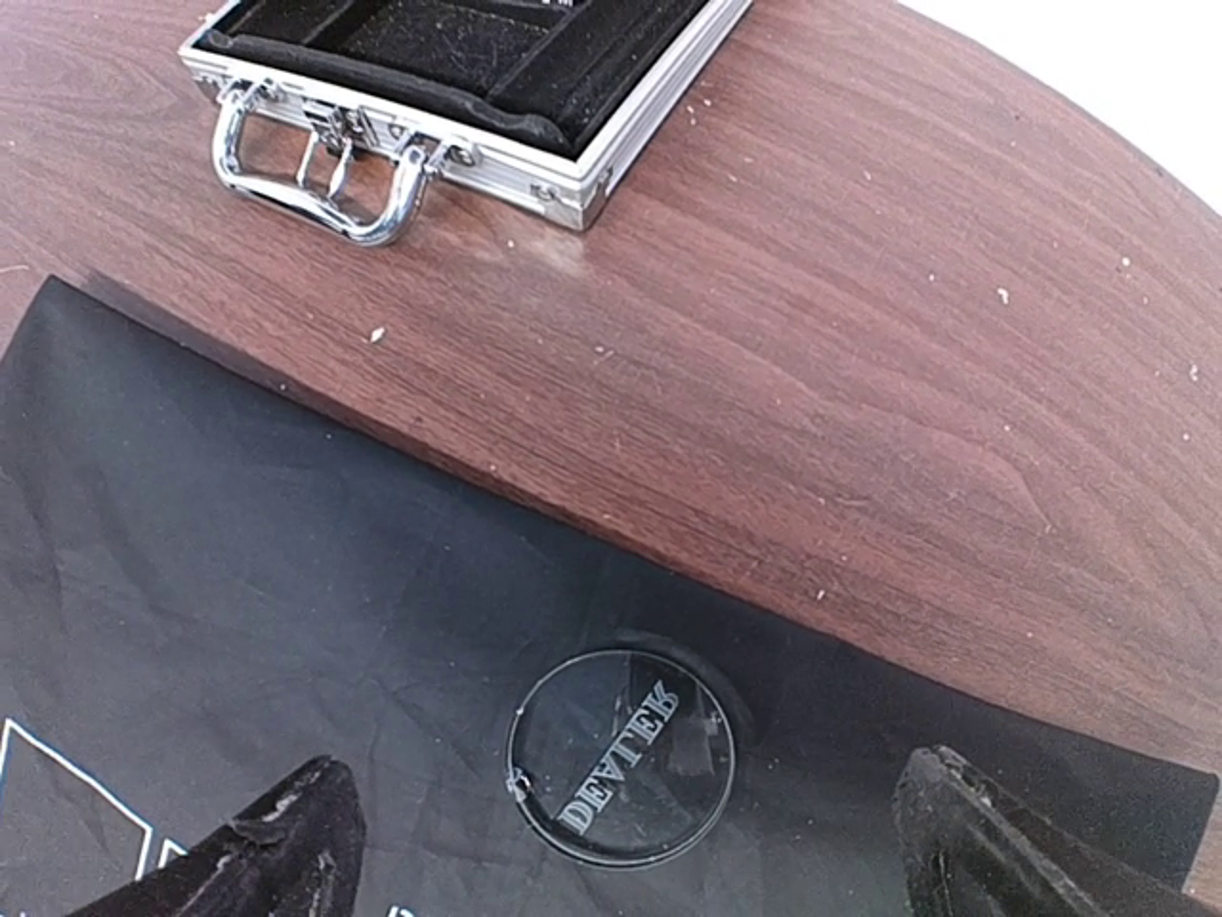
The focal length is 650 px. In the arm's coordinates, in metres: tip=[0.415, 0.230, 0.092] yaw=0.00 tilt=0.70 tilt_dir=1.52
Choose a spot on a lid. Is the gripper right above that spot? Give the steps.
Lid: pixel (621, 744)
Going straight down, the gripper lands at: (618, 739)
Error right in the picture ≈ 0.000 m
Error up in the picture ≈ -0.001 m
Picture right, in the arm's axes = (cos(yaw), sin(yaw)) = (cos(0.00), sin(0.00)) = (1.000, 0.000)
Picture up, in the arm's axes = (-sin(yaw), cos(yaw)) = (0.000, 1.000)
Move = error right * picture right + error up * picture up = 0.000 * (1.000, 0.000) + (-0.001) * (0.000, 1.000) = (0.000, -0.001) m
Goal = tip + move = (0.415, 0.230) + (0.000, -0.001) = (0.415, 0.229) m
Length of the move = sqrt(0.000^2 + (-0.001)^2) = 0.001 m
Lined up (within 0.02 m)? 0.001 < 0.02, so yes
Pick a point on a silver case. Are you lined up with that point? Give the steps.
Silver case: pixel (562, 190)
Going straight down, the gripper lands at: (618, 739)
Error right in the picture ≈ -0.016 m
Error up in the picture ≈ 0.158 m
Picture right, in the arm's axes = (cos(yaw), sin(yaw)) = (cos(0.00), sin(0.00)) = (1.000, 0.000)
Picture up, in the arm's axes = (-sin(yaw), cos(yaw)) = (0.000, 1.000)
Move = error right * picture right + error up * picture up = -0.016 * (1.000, 0.000) + 0.158 * (0.000, 1.000) = (-0.016, 0.158) m
Goal = tip + move = (0.415, 0.230) + (-0.016, 0.158) = (0.399, 0.388) m
Length of the move = sqrt((-0.016)^2 + 0.158^2) = 0.159 m
Lined up (within 0.02 m)? 0.159 >= 0.02, so no
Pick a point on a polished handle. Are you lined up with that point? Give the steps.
Polished handle: pixel (413, 163)
Going straight down, the gripper lands at: (618, 739)
Error right in the picture ≈ -0.065 m
Error up in the picture ≈ 0.171 m
Picture right, in the arm's axes = (cos(yaw), sin(yaw)) = (cos(0.00), sin(0.00)) = (1.000, 0.000)
Picture up, in the arm's axes = (-sin(yaw), cos(yaw)) = (0.000, 1.000)
Move = error right * picture right + error up * picture up = -0.065 * (1.000, 0.000) + 0.171 * (0.000, 1.000) = (-0.065, 0.171) m
Goal = tip + move = (0.415, 0.230) + (-0.065, 0.171) = (0.350, 0.401) m
Length of the move = sqrt((-0.065)^2 + 0.171^2) = 0.183 m
Lined up (within 0.02 m)? 0.183 >= 0.02, so no
